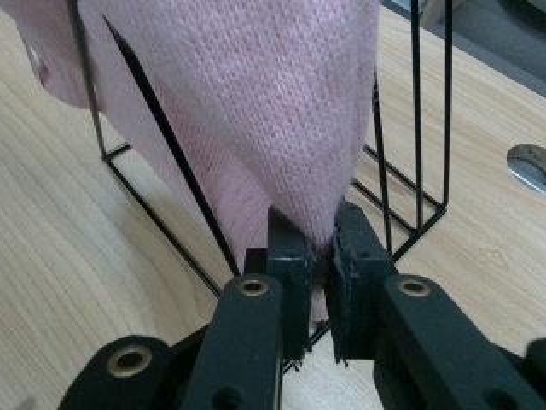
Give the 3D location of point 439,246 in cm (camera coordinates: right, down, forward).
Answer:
(11.3, 2.8, 24.8)

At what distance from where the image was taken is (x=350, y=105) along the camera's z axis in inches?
2.98

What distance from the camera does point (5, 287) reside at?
218mm

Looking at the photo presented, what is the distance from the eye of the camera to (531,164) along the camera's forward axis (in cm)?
29.4

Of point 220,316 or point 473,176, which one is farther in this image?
point 473,176

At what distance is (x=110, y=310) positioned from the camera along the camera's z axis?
21.4 centimetres

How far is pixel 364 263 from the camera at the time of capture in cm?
7.6

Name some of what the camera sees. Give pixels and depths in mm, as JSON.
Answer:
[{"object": "pink hat", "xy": [261, 103], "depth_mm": 72}]

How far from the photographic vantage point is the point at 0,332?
0.673ft

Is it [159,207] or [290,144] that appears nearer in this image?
[290,144]

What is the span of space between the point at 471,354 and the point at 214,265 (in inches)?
7.56

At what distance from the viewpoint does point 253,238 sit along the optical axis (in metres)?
0.14

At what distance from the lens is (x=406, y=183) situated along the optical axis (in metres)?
0.27

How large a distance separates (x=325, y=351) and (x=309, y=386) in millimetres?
21

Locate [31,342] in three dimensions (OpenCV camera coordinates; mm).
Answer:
(-131, 75, 203)

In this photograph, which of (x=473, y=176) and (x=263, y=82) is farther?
(x=473, y=176)

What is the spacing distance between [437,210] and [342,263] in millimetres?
205

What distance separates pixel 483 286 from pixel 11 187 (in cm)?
32.0
